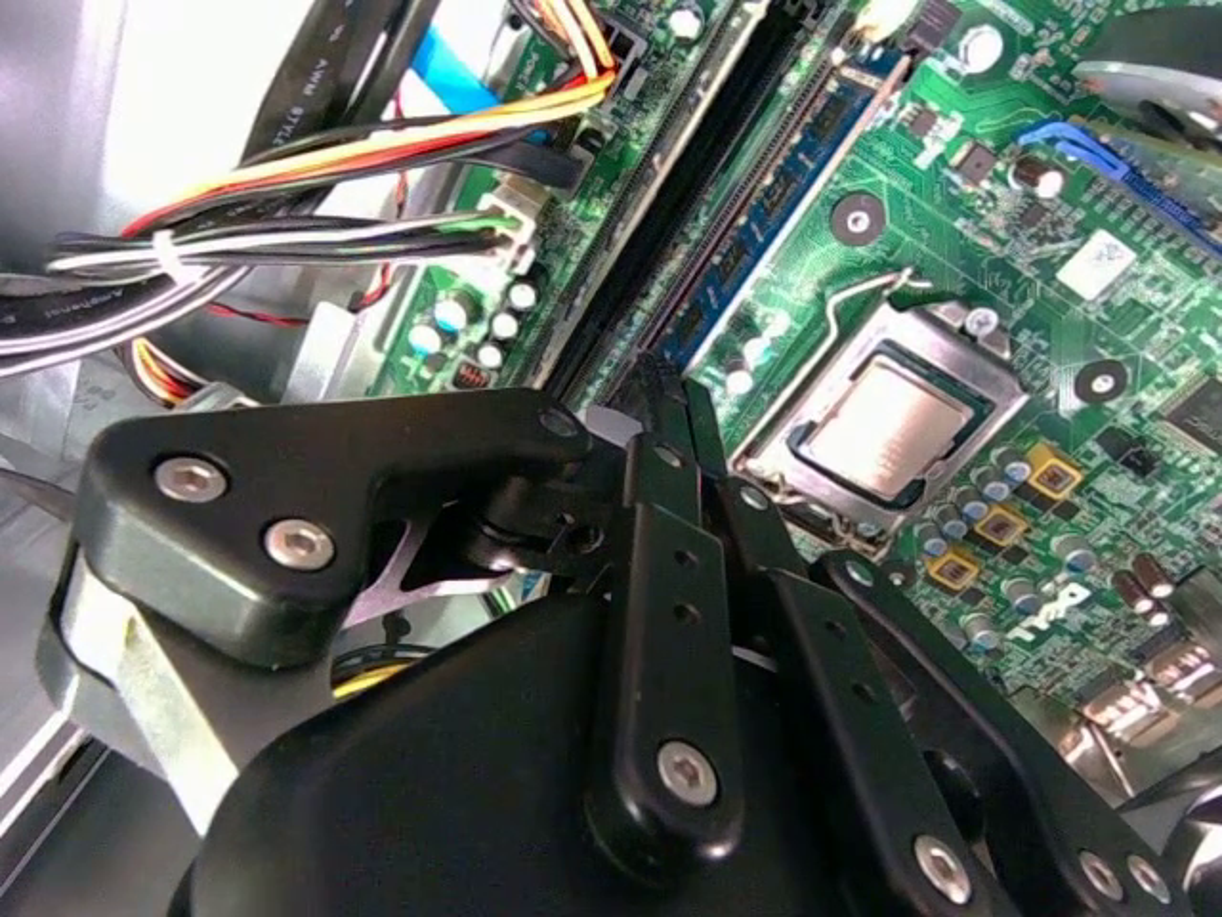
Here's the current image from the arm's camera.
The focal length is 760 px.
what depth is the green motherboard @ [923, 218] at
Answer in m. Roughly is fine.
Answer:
0.17 metres
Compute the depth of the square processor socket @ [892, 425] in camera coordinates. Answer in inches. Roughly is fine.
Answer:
7 inches
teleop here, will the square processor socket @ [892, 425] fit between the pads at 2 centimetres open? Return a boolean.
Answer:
false
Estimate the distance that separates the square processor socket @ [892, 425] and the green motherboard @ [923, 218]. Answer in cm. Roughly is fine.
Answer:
5 centimetres
